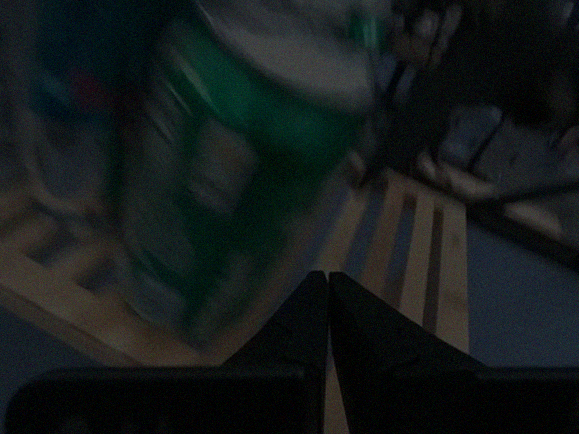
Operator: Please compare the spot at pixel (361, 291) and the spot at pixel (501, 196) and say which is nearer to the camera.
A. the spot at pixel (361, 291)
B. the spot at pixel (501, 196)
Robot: A
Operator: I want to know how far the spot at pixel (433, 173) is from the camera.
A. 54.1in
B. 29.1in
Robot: B
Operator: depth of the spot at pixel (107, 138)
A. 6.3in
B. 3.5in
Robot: A
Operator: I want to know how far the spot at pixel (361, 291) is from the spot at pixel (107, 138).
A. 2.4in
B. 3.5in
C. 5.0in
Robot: C
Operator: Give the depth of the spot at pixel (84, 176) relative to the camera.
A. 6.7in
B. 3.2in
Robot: A
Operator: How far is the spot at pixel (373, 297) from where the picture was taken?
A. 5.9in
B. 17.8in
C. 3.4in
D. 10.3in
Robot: C
